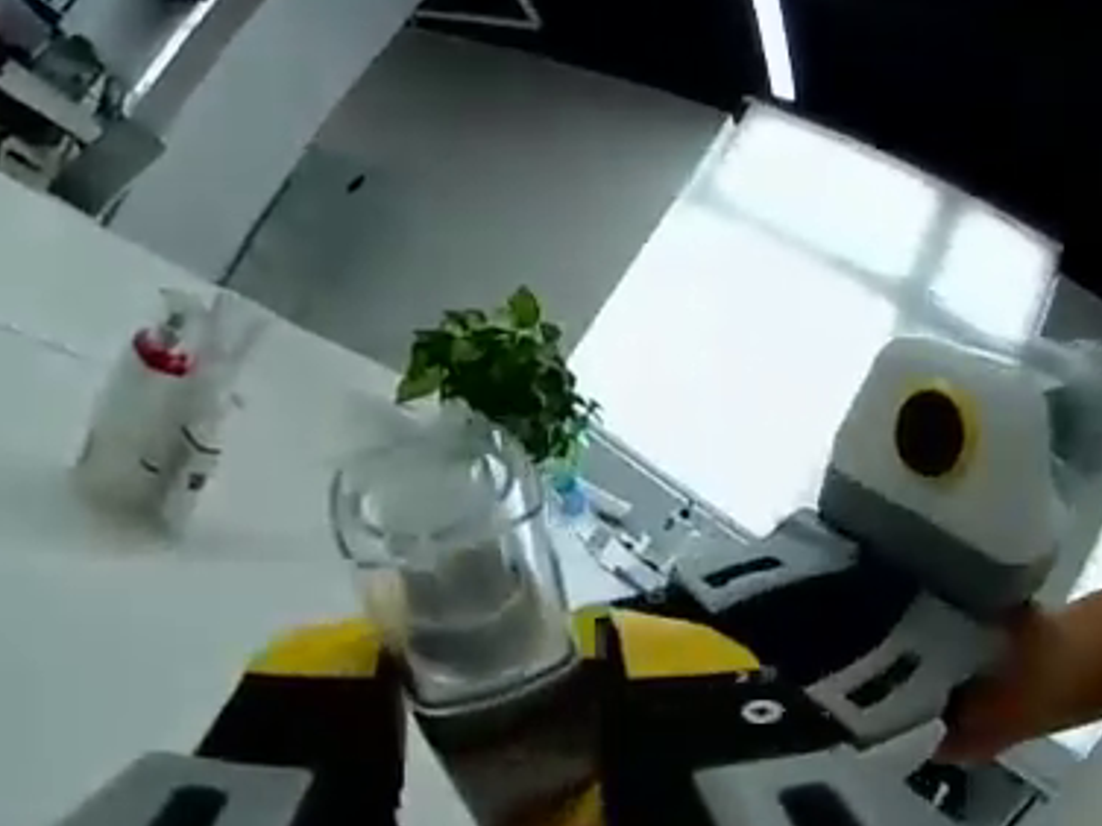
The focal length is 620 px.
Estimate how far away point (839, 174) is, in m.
2.50
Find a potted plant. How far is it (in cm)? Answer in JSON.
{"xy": [496, 364], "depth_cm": 108.4}
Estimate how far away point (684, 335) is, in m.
2.57
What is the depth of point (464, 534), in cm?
8.5
